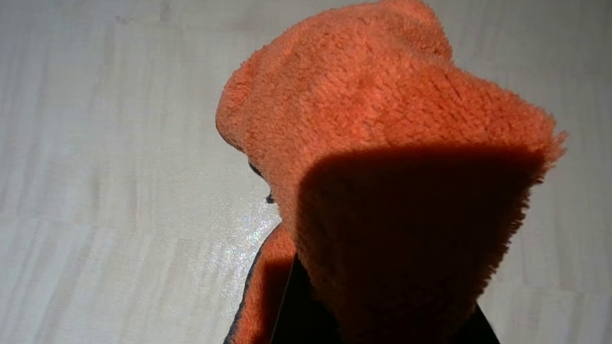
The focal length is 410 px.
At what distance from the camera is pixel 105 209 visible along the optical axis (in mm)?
243

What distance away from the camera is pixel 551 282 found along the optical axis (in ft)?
0.699

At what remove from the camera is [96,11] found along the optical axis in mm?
279

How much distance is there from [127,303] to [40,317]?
1.92 inches

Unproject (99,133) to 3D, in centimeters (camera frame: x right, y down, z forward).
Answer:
(-12.5, -2.3, 25.6)

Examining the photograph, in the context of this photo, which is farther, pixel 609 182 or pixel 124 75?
pixel 124 75

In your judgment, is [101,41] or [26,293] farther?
[101,41]

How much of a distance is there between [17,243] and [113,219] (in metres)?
0.056

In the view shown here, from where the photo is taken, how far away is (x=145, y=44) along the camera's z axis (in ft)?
0.885

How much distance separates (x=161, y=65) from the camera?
0.265 m

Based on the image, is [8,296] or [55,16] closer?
[8,296]

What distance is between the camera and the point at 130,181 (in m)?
0.247

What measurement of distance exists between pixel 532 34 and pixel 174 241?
0.829ft

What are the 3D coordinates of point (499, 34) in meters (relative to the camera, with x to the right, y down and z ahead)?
(0.123, -0.087, 0.253)

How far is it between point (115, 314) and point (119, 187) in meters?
0.072

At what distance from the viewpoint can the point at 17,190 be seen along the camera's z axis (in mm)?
250

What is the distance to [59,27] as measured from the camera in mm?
278
